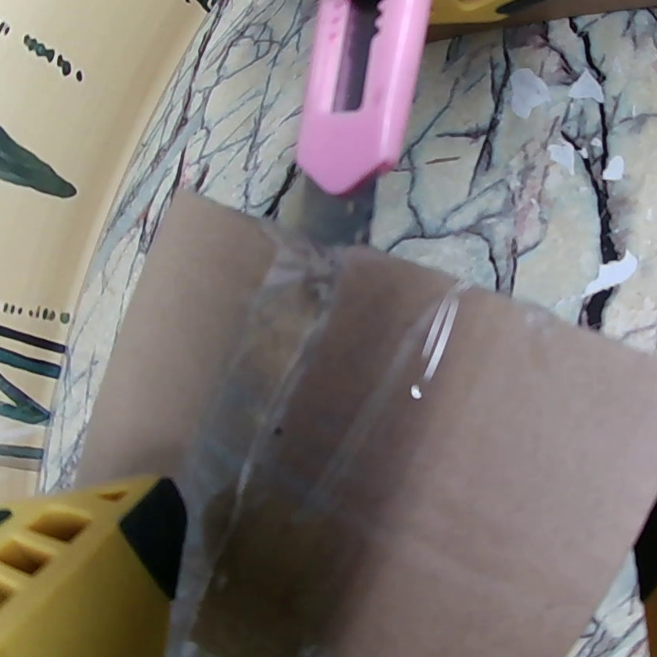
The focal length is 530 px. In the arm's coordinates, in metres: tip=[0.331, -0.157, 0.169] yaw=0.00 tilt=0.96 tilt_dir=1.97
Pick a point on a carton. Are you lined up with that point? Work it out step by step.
Carton: pixel (461, 467)
Going straight down, the gripper lands at: (380, 497)
Offset right in the image ≈ 0.021 m
Offset up in the image ≈ 0.006 m
Image right, in the arm's axes = (cos(yaw), sin(yaw)) = (cos(0.00), sin(0.00)) = (1.000, 0.000)
Image up, in the arm's axes = (-sin(yaw), cos(yaw)) = (0.000, 1.000)
Move = offset right × image right + offset up × image up = 0.021 × (1.000, 0.000) + 0.006 × (0.000, 1.000) = (0.021, 0.006) m
New position = tip + move = (0.331, -0.157) + (0.021, 0.006) = (0.352, -0.151) m
Distance to move = √(0.021² + 0.006²) = 0.022 m
Lined up (within 0.02 m)? 0.022 ≥ 0.02, so no
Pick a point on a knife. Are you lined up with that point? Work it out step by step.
Knife: pixel (366, 81)
Going straight down, the gripper lands at: (380, 497)
Offset right in the image ≈ 0.005 m, ignoring height (the point only appears left of the landing spot because of the viewpoint)
Offset up in the image ≈ 0.084 m
Image right, in the arm's axes = (cos(yaw), sin(yaw)) = (cos(0.00), sin(0.00)) = (1.000, 0.000)
Image up, in the arm's axes = (-sin(yaw), cos(yaw)) = (0.000, 1.000)
Move = offset right × image right + offset up × image up = 0.005 × (1.000, 0.000) + 0.084 × (0.000, 1.000) = (0.005, 0.084) m
New position = tip + move = (0.331, -0.157) + (0.005, 0.084) = (0.336, -0.073) m
Distance to move = √(0.005² + 0.084²) = 0.084 m
Lined up (within 0.02 m)? 0.084 ≥ 0.02, so no
